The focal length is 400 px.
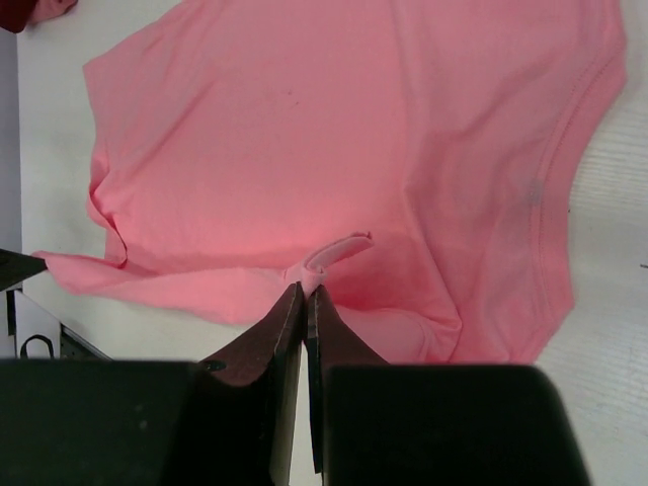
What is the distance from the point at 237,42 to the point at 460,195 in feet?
0.889

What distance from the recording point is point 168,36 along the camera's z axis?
451 mm

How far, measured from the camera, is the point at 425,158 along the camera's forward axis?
0.977 feet

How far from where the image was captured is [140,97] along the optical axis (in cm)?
49.2

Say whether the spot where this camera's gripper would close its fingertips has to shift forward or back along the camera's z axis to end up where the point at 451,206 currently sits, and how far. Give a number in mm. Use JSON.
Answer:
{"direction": "forward", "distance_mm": 141}

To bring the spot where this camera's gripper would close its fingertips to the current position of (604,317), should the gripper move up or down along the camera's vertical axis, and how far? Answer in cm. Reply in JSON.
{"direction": "down", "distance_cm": 2.6}

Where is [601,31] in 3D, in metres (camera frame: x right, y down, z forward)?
(0.164, -0.128, 0.231)

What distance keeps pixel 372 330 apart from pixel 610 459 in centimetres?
17.0

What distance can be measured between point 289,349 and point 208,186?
0.379m

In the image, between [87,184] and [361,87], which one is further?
[87,184]

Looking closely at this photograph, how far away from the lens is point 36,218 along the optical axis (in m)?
0.705

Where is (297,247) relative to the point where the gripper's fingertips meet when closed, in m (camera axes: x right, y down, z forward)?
(-0.019, -0.018, 0.222)

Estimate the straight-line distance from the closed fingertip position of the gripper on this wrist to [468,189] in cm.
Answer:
18.2

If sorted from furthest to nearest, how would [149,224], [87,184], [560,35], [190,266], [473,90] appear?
[87,184], [149,224], [190,266], [473,90], [560,35]

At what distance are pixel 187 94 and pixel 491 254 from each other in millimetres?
361

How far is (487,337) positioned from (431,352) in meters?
0.041

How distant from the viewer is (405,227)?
1.023ft

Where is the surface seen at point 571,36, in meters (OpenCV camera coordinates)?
(0.151, -0.130, 0.240)

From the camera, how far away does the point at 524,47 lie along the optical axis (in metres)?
0.254

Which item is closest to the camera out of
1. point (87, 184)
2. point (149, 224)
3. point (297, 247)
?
point (297, 247)

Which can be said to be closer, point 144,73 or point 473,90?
point 473,90

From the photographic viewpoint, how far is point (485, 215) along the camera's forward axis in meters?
0.277

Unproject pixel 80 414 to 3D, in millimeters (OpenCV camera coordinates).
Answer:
(-20, 13, 32)

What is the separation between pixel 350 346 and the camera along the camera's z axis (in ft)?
0.292

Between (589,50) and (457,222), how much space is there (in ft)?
0.425

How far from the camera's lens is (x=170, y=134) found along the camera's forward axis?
465 mm

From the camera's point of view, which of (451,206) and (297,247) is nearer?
(451,206)
